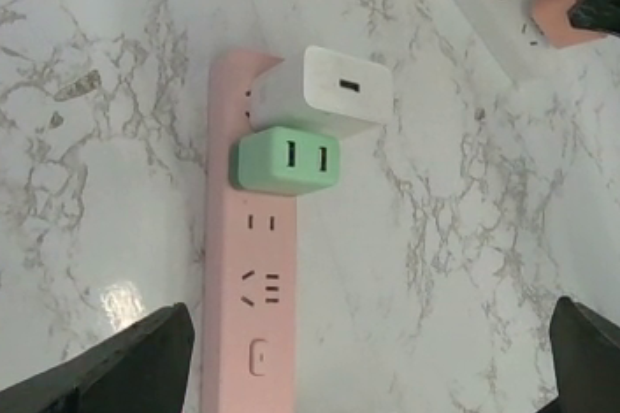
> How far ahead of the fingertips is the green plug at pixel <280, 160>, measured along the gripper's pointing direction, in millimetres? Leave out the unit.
154
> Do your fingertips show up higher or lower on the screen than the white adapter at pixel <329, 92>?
Lower
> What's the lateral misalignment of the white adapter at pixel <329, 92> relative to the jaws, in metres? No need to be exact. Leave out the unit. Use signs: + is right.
-0.02
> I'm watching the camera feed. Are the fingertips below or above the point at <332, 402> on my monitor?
Above
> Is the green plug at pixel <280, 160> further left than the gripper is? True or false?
True
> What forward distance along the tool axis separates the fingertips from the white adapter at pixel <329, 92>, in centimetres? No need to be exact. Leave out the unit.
18
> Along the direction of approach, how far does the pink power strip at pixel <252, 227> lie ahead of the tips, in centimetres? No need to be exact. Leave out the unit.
15
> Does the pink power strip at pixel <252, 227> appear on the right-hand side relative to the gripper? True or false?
False
